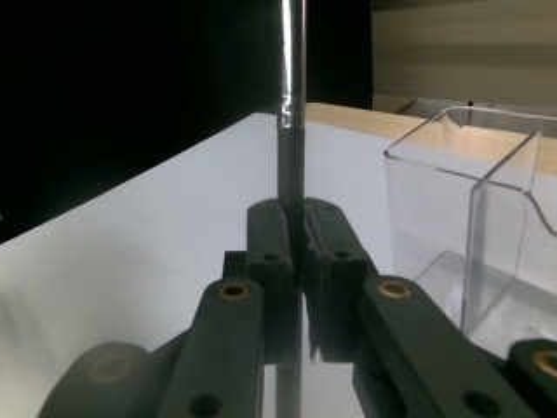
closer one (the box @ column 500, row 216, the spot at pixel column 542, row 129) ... the box @ column 500, row 216
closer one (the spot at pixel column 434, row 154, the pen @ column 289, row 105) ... the pen @ column 289, row 105
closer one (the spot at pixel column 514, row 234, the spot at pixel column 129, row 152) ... the spot at pixel column 514, row 234
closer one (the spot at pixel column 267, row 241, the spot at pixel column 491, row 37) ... the spot at pixel column 267, row 241
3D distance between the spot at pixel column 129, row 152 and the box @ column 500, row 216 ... 0.873 metres
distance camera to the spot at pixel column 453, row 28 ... 1.317 metres
